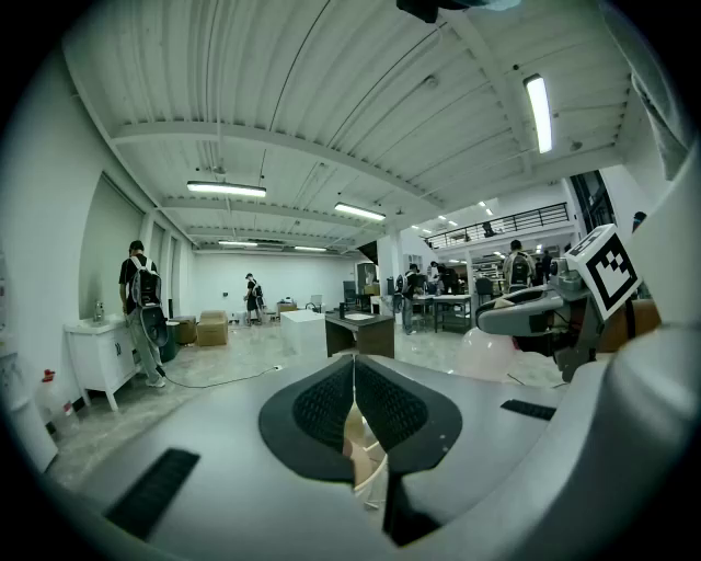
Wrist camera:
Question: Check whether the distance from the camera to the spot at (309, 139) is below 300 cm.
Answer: yes

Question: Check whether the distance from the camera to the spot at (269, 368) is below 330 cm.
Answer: yes

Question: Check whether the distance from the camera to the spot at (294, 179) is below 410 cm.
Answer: yes

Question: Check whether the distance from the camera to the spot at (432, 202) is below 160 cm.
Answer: no

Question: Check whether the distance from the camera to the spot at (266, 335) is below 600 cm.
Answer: yes

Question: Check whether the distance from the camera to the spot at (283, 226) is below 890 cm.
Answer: yes

